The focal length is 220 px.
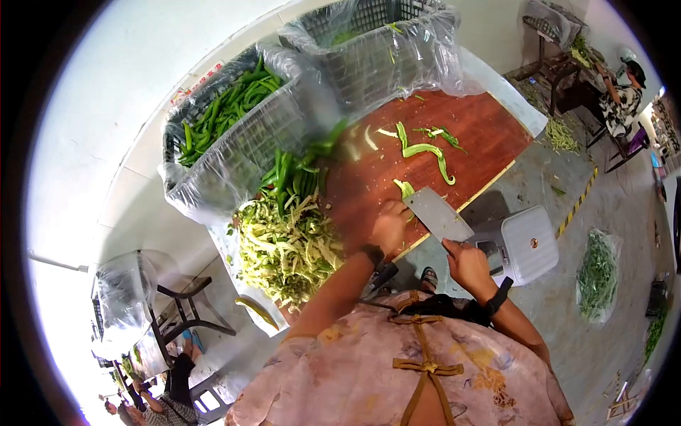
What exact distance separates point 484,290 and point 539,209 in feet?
2.37

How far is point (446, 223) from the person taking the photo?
0.49 meters

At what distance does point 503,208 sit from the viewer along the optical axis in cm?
121.4

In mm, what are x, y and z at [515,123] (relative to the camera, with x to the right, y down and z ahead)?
(528, -348, 539)

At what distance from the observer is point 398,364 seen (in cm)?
19.4

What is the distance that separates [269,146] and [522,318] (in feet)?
2.28

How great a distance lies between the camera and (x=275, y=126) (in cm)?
45.8

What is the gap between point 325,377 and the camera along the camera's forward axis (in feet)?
0.59

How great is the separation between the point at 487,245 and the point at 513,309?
103.5 centimetres

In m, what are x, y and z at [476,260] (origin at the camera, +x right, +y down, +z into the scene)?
(0.220, 0.067, 0.370)

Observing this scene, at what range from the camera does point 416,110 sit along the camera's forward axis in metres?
0.60

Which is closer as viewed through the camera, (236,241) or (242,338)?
(236,241)

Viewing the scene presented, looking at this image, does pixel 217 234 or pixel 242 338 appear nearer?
pixel 217 234

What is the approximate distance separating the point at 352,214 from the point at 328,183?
0.372 feet

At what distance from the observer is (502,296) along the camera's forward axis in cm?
33.8

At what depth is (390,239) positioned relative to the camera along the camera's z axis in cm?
47.5

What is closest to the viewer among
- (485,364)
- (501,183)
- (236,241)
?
(485,364)

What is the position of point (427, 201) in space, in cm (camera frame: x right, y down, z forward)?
(17.1, -6.1, 53.5)

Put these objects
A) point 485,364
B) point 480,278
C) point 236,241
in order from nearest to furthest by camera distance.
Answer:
point 485,364 → point 480,278 → point 236,241

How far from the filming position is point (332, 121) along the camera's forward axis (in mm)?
598

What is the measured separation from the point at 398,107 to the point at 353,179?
28.0cm

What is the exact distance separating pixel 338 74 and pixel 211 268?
158.5 cm

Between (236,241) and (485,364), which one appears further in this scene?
(236,241)
